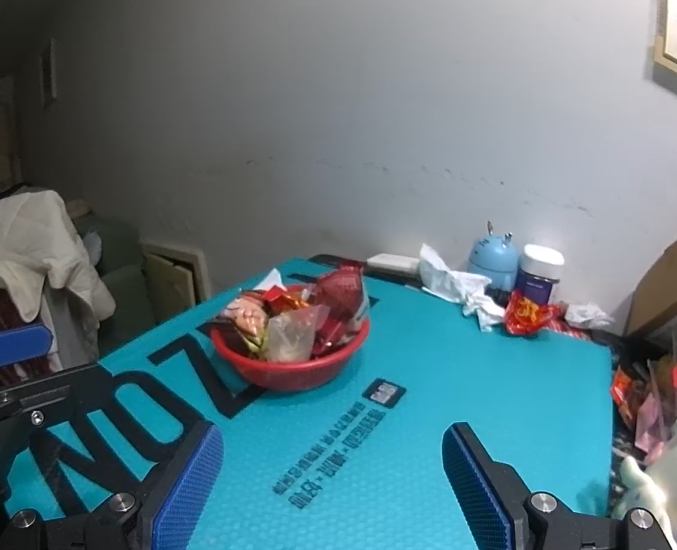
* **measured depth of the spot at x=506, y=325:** 46.6 centimetres.
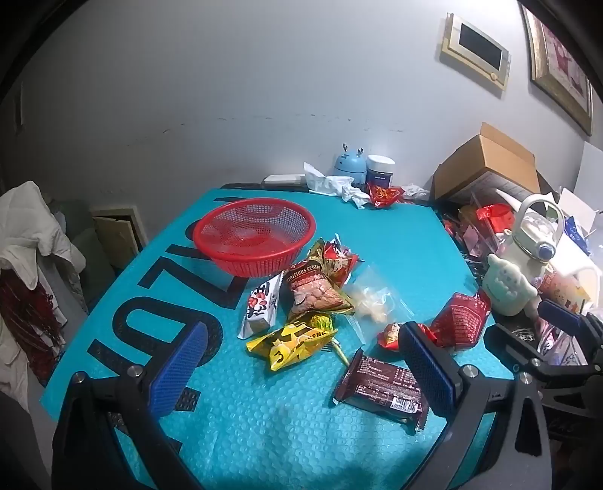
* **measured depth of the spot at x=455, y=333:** 18.4 centimetres.
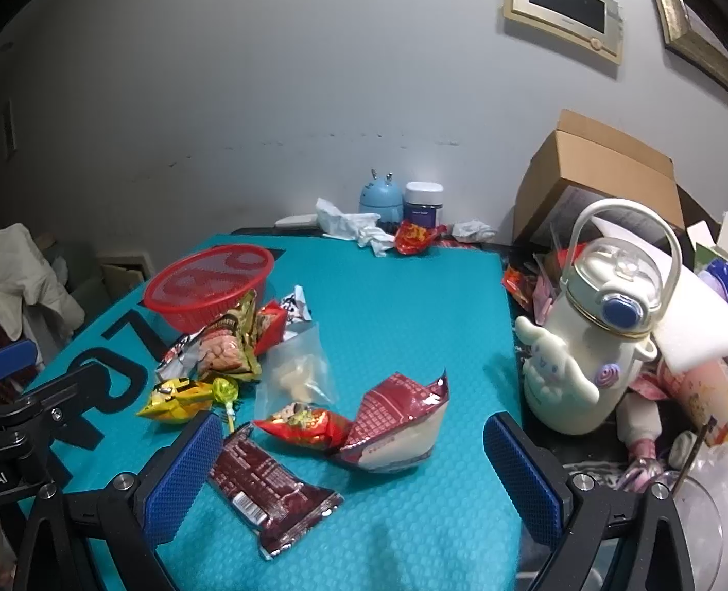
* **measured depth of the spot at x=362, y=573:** 14.0 centimetres.
